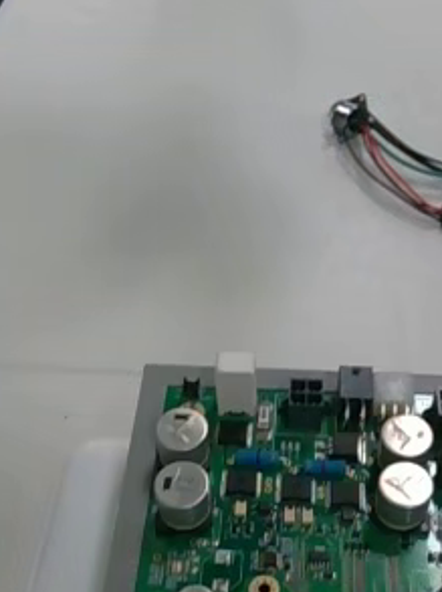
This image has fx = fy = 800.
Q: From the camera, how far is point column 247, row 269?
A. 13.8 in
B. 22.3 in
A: B. 22.3 in
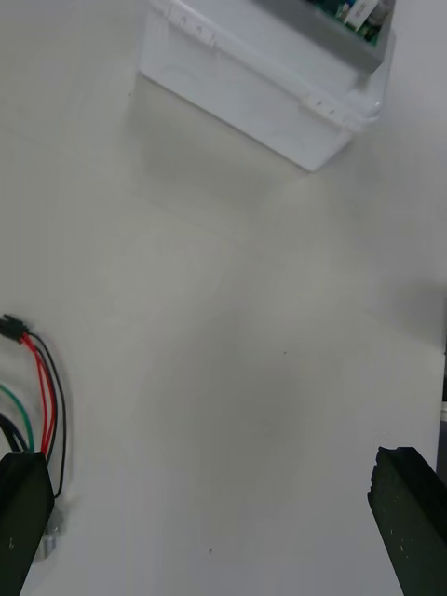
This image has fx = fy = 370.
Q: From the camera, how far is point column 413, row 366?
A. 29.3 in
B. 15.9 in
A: B. 15.9 in
